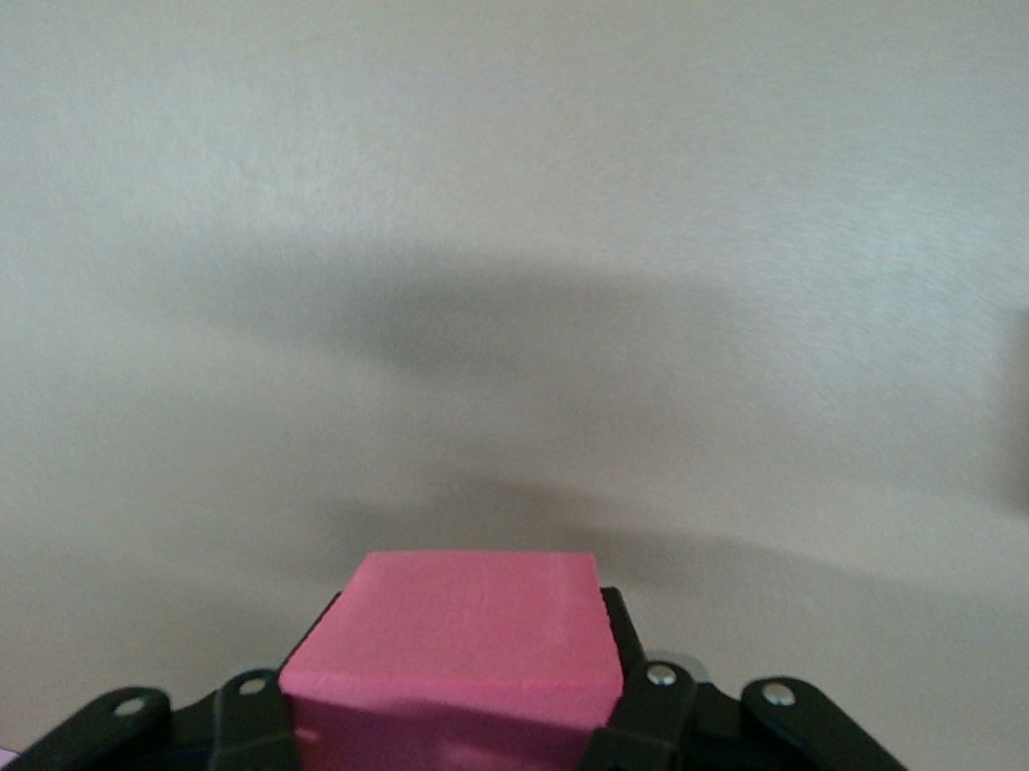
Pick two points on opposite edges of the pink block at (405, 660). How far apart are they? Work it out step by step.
Physical size: about 6.0 cm
Edge pixels: (290, 660), (618, 660)
Apparent size = 618 - 290 = 328 px
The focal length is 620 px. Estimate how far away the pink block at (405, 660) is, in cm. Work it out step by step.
Depth = focal length * physical size / apparent size = 620 * 6.0 / 328 = 11.3 cm
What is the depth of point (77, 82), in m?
0.242
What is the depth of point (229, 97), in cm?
22.8
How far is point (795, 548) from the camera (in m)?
0.203
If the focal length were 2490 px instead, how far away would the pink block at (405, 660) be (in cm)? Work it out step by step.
Depth = focal length * physical size / apparent size = 2490 * 6.0 / 328 = 45.5 cm
